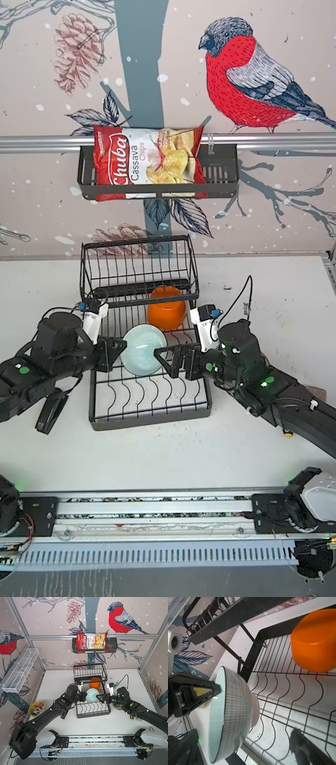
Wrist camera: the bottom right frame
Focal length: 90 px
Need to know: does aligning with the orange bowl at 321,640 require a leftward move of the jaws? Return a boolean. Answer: False
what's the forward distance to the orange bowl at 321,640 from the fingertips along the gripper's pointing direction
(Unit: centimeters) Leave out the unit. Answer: 12.0
